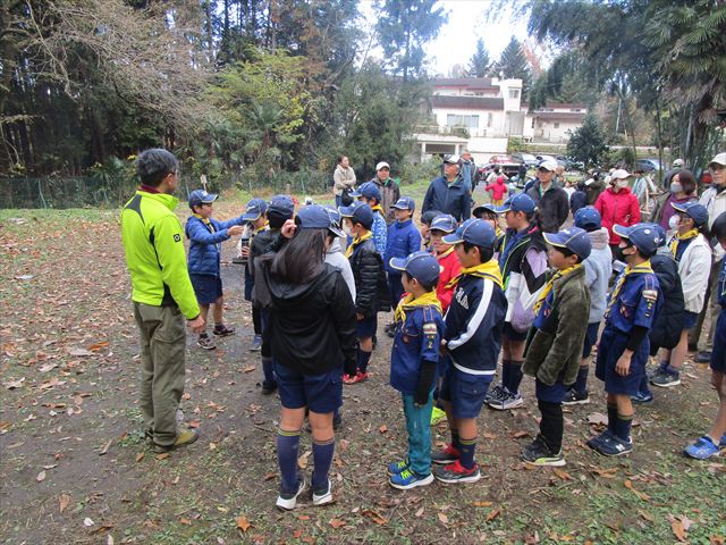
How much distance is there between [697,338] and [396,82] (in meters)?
31.2

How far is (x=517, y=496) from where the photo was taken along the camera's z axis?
3.52 m

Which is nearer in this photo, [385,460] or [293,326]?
[293,326]

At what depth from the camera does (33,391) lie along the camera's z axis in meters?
4.95

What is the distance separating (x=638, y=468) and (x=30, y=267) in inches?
414

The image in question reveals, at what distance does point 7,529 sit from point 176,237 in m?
2.29

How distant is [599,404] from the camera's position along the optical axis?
488 centimetres

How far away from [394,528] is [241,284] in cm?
616

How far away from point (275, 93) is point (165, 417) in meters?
24.1

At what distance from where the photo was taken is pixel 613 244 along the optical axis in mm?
7754

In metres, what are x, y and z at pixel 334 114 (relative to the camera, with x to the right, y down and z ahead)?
(-1.78, -9.76, 28.45)

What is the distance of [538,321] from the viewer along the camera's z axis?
3.75 metres

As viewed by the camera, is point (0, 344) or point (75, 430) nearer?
point (75, 430)

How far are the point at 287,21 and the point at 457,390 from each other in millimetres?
31517

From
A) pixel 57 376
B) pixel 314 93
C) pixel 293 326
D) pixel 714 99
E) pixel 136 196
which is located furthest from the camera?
pixel 314 93

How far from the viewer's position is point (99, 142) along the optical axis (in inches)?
844

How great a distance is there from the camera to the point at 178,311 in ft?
12.6

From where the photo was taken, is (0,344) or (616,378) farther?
(0,344)

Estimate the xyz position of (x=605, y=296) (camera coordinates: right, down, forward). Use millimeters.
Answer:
(2454, 247, 4676)

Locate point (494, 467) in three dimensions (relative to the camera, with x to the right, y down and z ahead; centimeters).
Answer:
(109, 162, 384)

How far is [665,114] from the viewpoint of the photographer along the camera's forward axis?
86.8ft

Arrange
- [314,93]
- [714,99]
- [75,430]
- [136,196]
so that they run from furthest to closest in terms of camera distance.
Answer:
[314,93], [714,99], [75,430], [136,196]

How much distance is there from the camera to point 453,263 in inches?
173
